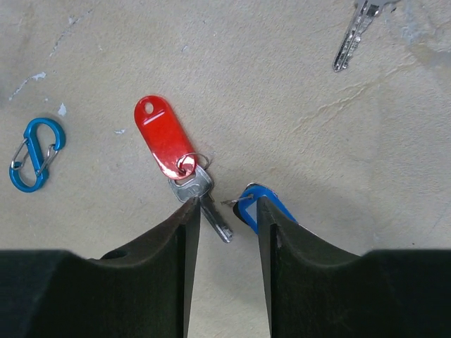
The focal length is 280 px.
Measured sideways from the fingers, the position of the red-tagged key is 3.7 centimeters to the left.
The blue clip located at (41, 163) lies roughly 11.7 centimeters from the fingertips.
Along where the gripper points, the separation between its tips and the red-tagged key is 3.2 centimeters.
